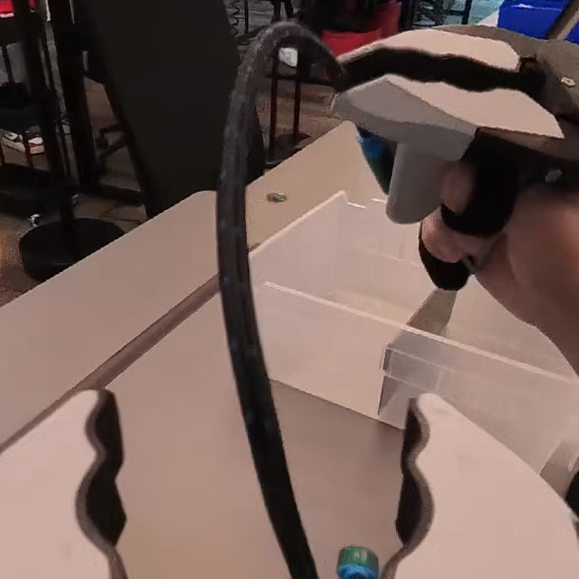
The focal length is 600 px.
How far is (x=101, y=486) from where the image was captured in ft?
0.302

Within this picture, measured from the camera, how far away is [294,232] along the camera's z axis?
0.590 meters

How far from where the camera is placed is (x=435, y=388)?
45.5 centimetres

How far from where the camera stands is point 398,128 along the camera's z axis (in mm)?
257

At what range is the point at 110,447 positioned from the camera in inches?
4.58

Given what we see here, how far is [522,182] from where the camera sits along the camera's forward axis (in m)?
0.284

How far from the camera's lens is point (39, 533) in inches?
3.16

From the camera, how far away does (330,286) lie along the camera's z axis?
2.246 ft
